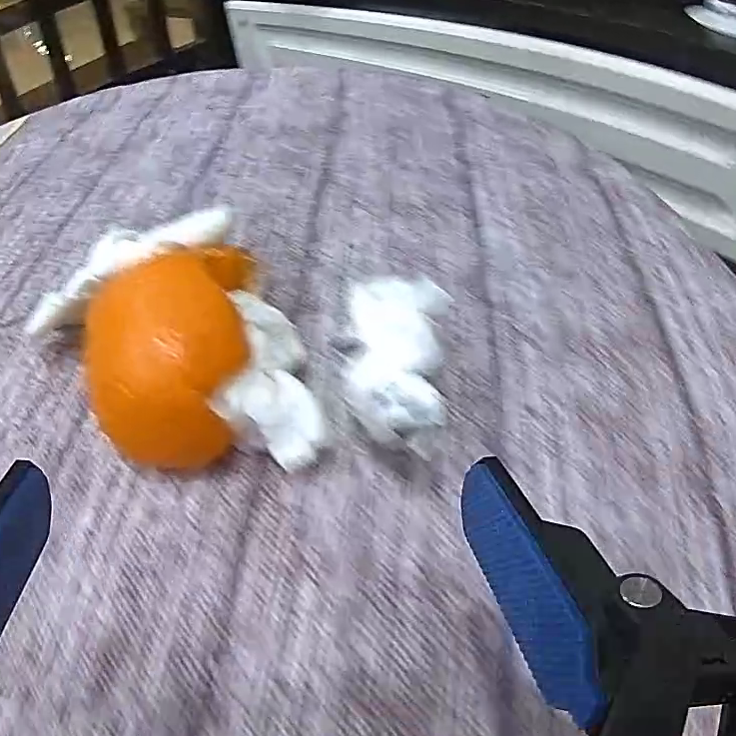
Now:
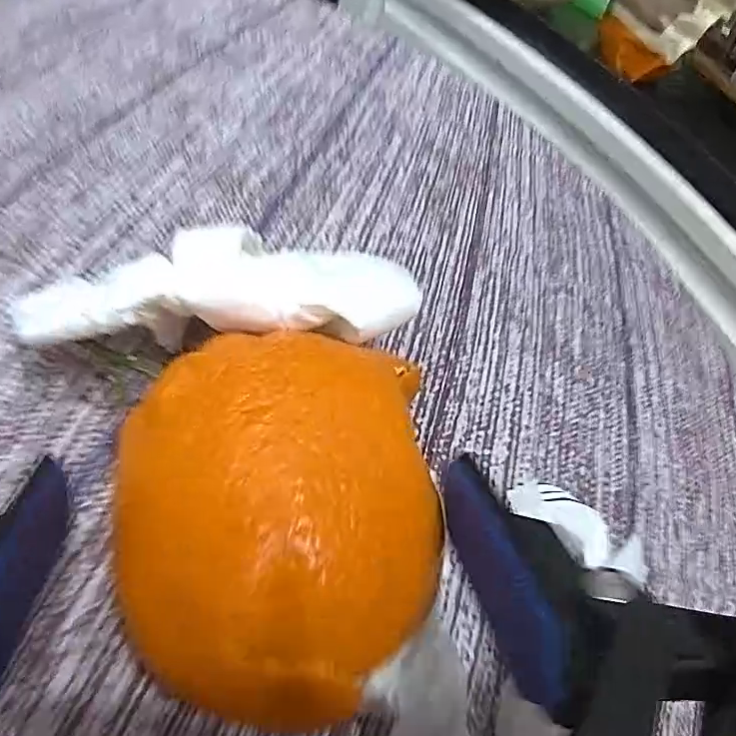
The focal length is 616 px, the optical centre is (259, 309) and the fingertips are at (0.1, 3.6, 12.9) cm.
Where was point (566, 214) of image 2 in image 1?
[405, 118]
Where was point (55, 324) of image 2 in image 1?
[41, 320]
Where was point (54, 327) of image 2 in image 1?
[41, 322]
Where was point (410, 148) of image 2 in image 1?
[270, 138]
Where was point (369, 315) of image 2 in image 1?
[193, 234]
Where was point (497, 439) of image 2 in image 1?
[349, 276]
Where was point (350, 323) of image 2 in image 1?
[180, 243]
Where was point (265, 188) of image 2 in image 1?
[169, 214]
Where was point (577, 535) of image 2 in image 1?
[376, 293]
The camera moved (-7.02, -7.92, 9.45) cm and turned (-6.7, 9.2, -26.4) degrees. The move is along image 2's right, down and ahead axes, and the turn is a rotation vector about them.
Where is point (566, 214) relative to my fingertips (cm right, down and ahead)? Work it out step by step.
In image 1: (405, 118)
Lens distortion: too large to triangulate
Estimated depth ≈ 30.3 cm
Right of the camera ≈ 16.7 cm
Down from the camera ≈ -5.2 cm
From the fingertips = (right, down, depth) − fingertips = (16.7, -5.2, 30.3) − (0.1, 3.6, 12.9) = (16.6, -8.8, 17.4) cm
Between the fingers? no
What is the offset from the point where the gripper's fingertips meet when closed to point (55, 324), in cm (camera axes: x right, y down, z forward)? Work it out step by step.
In image 1: (41, 320)
Lens distortion: small
With the camera's turn undone = (41, 320) rotated by (6.7, -9.2, 26.4) degrees = (-42, 117)
Disparity in y = 117 − 324 = -207 px
Pixels from centre = 117 − 309 = -192 px
Depth = (focal length × move down − pixels from centre × move ahead) ÷ disparity = (616 × (-7.92) − (-192) × 9.45) ÷ (-207) = (-4878.72 − (-1814.4)) ÷ (-207) = -3064.32 ÷ (-207) = 14.8 cm
Right of the camera ≈ -5.1 cm
Down from the camera ≈ 0.4 cm
From the fingertips = (right, down, depth) − fingertips = (-5.1, 0.4, 14.8) − (0.1, 3.6, 12.9) = (-5.2, -3.2, 1.9) cm
Between the fingers? no
